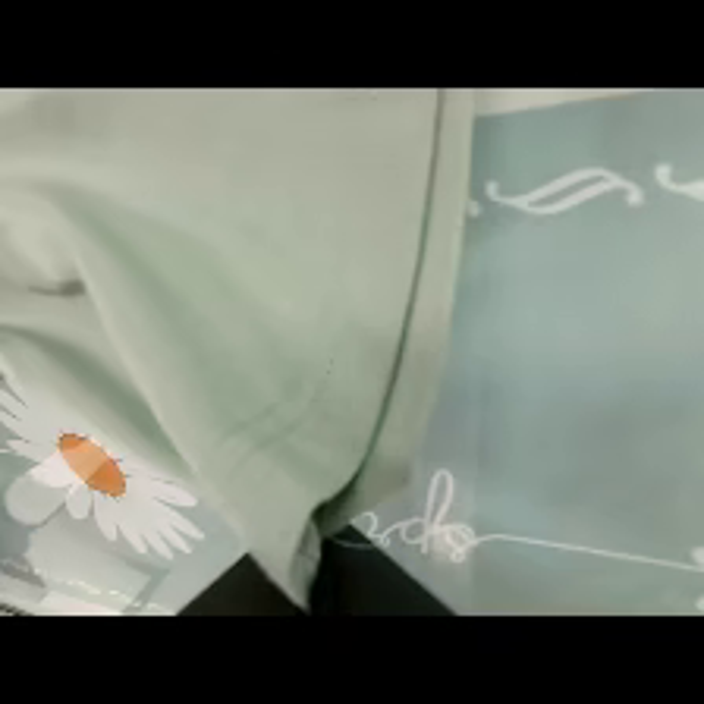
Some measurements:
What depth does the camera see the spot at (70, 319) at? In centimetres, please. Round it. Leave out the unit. 28
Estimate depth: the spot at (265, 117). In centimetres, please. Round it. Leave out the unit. 18
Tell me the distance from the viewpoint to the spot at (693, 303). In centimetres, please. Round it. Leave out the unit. 16
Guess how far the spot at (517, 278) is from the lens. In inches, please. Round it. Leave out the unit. 7
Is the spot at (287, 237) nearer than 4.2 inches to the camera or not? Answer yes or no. no
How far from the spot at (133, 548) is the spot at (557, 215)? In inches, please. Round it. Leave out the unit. 12
